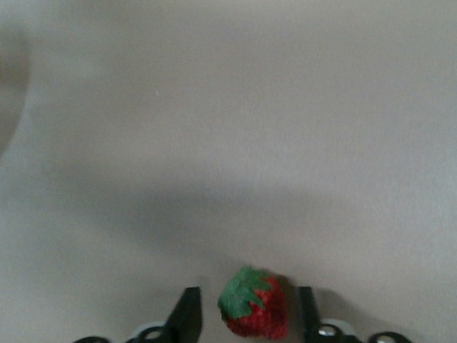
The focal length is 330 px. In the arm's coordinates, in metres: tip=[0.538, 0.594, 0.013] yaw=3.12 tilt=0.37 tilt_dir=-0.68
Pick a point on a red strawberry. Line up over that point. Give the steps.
Red strawberry: pixel (254, 304)
Going straight down, the gripper lands at: (248, 302)
Gap right in the picture ≈ 0.008 m
Gap up in the picture ≈ 0.003 m
Picture right, in the arm's axes = (cos(yaw), sin(yaw)) = (cos(3.12), sin(3.12)) = (-1.000, 0.022)
Picture up, in the arm's axes = (-sin(yaw), cos(yaw)) = (-0.022, -1.000)
Move = gap right × picture right + gap up × picture up = 0.008 × (-1.000, 0.022) + 0.003 × (-0.022, -1.000) = (-0.008, -0.003) m
Goal = tip + move = (0.538, 0.594) + (-0.008, -0.003) = (0.530, 0.591) m
Distance to move = √((-0.008)² + (-0.003)²) = 0.009 m
Already lined up (within 0.02 m)? 0.009 < 0.02, so yes
